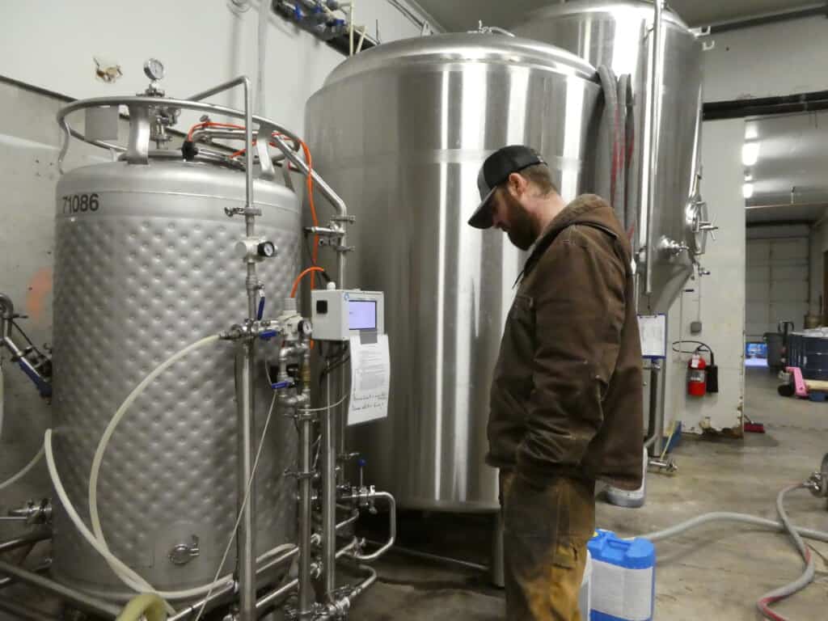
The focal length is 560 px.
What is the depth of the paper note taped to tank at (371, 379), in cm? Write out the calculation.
Edges: (357, 335), (354, 425)
Physical size ~ 23.9 cm
Size in the image = sqrt((357 - 354)**2 + (425 - 335)**2) = 90 px
Distance from the camera = focal length * physical size / size in the image = 560 * 23.9 / 90 = 148.7 cm
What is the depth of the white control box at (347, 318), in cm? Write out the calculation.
Edges: (310, 315), (383, 315)
Physical size ~ 18.6 cm
Size in the image = 383 - 310 = 73 px
Distance from the camera = focal length * physical size / size in the image = 560 * 18.6 / 73 = 142.7 cm
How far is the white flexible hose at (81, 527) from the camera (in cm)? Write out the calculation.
Edges: (45, 430), (158, 595)
Physical size ~ 41.4 cm
Size in the image = sqrt((158 - 45)**2 + (595 - 430)**2) = 200 px
Distance from the camera = focal length * physical size / size in the image = 560 * 41.4 / 200 = 115.9 cm
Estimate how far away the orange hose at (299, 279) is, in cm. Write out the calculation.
Edges: (317, 266), (290, 298)
Physical size ~ 10.9 cm
Size in the image = sqrt((317 - 290)**2 + (298 - 266)**2) = 42 px
Distance from the camera = focal length * physical size / size in the image = 560 * 10.9 / 42 = 145.3 cm
